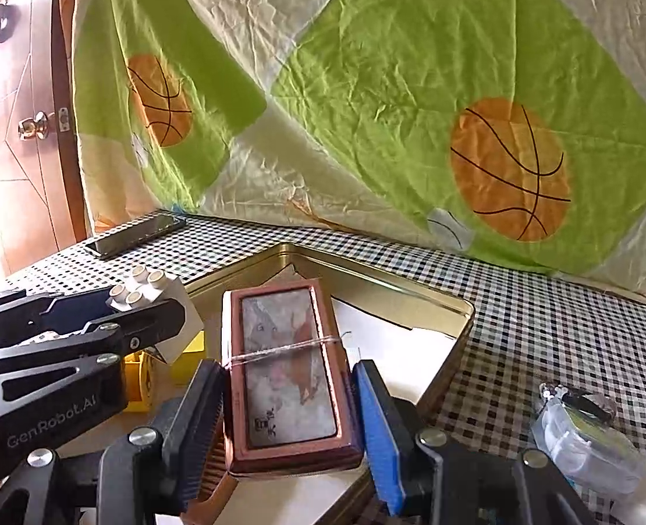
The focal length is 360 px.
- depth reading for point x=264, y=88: 43.5 centimeters
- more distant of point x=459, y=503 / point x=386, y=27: Point x=386, y=27
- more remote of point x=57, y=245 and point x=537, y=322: Point x=57, y=245
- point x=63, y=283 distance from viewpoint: 35.4 centimeters
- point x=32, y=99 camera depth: 54.6 centimeters
